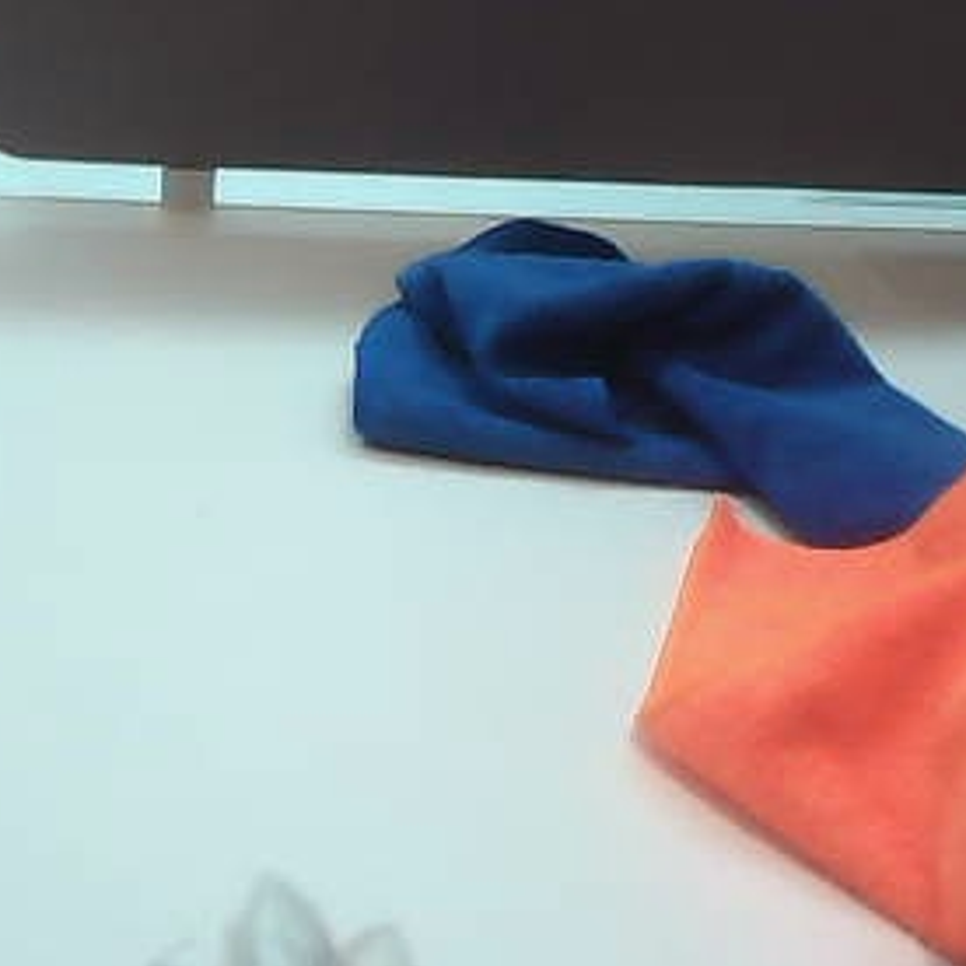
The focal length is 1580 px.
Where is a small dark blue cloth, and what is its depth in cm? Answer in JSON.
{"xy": [533, 348], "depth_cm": 51.9}
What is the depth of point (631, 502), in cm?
49.7
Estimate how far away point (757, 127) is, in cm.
71.5
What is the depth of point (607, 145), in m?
0.709
